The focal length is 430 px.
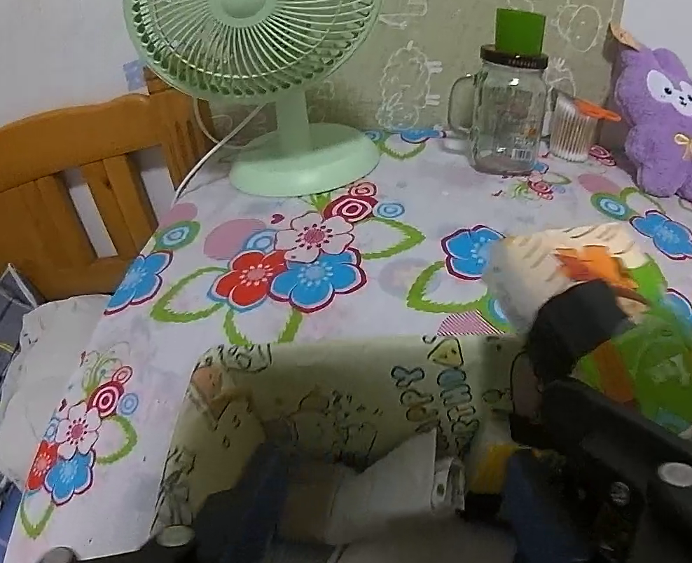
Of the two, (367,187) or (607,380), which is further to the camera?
(367,187)

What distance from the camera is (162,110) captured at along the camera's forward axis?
51.5 cm

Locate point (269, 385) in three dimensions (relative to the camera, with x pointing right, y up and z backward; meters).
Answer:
(-0.029, -0.038, -0.154)

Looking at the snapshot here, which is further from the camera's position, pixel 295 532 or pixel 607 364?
pixel 295 532

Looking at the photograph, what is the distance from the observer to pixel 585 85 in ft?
1.59

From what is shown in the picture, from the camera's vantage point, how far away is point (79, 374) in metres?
0.28

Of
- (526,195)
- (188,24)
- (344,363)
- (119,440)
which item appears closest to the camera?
(344,363)

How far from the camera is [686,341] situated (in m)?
0.09

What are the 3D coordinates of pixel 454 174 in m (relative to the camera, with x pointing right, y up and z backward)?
(0.115, 0.118, -0.449)

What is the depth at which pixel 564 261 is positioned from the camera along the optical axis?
4.22 inches

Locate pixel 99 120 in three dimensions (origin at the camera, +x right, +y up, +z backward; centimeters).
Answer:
(-36.3, 24.6, -52.7)

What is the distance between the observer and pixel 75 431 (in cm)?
23.7

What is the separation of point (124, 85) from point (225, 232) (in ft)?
1.11

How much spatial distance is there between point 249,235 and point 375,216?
11.6 centimetres

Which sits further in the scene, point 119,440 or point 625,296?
point 119,440

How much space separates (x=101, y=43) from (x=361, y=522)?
0.66 meters

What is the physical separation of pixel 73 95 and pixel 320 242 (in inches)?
19.76

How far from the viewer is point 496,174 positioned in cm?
44.5

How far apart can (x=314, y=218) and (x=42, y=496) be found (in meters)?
0.32

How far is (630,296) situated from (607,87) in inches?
21.60

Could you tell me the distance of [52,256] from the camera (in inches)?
27.20

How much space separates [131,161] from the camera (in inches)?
23.09

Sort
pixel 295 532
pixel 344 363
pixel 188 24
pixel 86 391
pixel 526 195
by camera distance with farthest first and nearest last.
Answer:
pixel 526 195 > pixel 188 24 > pixel 86 391 > pixel 295 532 > pixel 344 363
